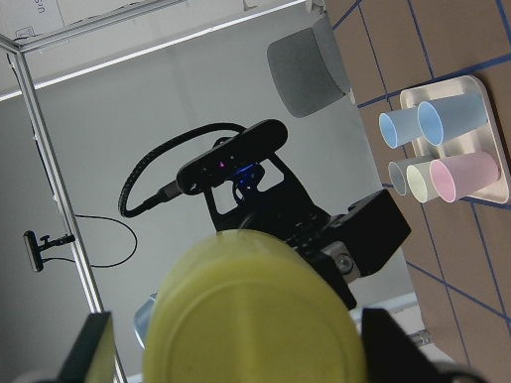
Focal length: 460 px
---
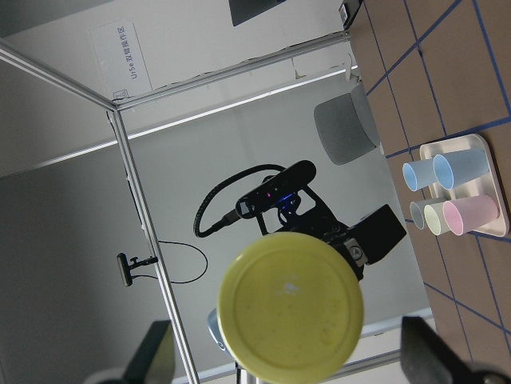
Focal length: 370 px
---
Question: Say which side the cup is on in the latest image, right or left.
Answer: right

